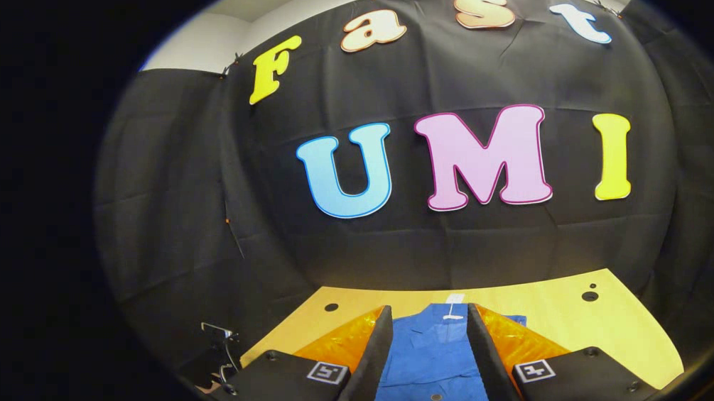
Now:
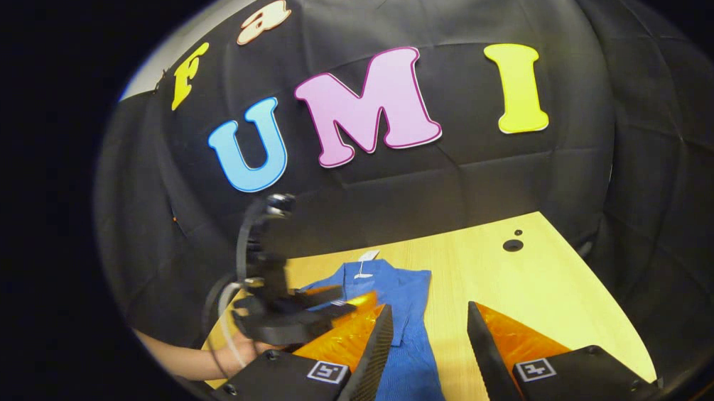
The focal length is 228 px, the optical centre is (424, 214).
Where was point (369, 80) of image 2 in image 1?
[496, 132]
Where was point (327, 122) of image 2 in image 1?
[447, 165]
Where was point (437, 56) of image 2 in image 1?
[556, 119]
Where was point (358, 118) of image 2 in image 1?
[479, 168]
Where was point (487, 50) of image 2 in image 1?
[594, 119]
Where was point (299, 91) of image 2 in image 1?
[420, 126]
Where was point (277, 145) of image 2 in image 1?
[382, 175]
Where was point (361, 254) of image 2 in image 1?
[447, 296]
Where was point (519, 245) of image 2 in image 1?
[595, 296]
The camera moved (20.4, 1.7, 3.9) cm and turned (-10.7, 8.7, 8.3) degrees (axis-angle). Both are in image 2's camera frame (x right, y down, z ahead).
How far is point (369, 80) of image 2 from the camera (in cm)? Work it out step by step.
In image 1: (496, 132)
Lens distortion: too large to triangulate
Depth ≈ 47.6 cm
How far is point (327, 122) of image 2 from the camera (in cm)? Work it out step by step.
In image 1: (447, 165)
Lens distortion: too large to triangulate
Depth ≈ 53.6 cm
